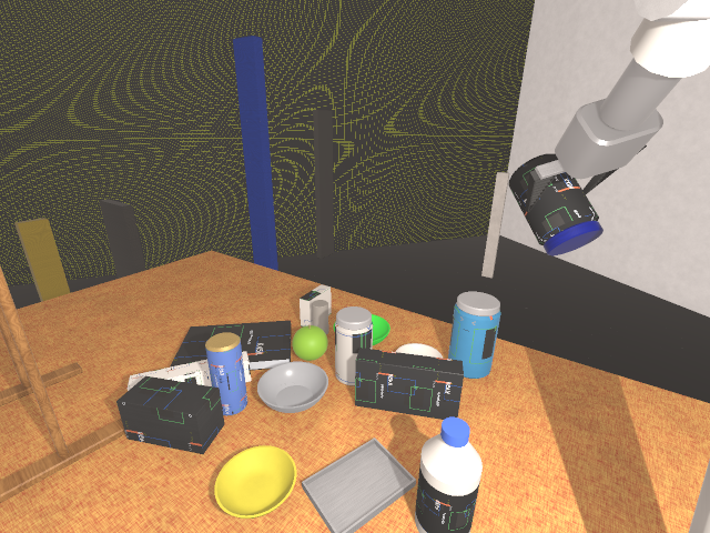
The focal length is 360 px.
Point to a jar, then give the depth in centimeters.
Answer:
(351, 340), 64.1 centimeters

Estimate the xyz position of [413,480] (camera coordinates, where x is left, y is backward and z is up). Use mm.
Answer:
(-79, -492, -288)

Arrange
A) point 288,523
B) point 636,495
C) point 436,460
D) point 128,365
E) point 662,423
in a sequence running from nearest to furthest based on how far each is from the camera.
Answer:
point 436,460, point 288,523, point 636,495, point 662,423, point 128,365

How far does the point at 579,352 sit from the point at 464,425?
2.101m

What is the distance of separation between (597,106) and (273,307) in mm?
809

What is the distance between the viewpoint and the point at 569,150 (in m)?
0.389

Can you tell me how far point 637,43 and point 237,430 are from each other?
66.6 cm

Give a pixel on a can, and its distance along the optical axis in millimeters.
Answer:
(227, 371), 575 millimeters

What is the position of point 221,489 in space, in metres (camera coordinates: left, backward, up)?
(0.172, -0.468, -0.286)

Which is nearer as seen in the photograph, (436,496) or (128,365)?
(436,496)

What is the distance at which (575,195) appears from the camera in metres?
0.474

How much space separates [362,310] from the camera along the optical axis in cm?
67.6

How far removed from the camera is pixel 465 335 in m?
0.676

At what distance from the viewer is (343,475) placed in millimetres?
506

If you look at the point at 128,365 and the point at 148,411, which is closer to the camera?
the point at 148,411

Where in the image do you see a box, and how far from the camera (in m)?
[172,414], 0.521 m

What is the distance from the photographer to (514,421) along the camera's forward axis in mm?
607

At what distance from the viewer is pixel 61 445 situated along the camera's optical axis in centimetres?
51.3

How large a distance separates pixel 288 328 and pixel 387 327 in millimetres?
226

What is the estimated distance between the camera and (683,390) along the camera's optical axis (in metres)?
1.816
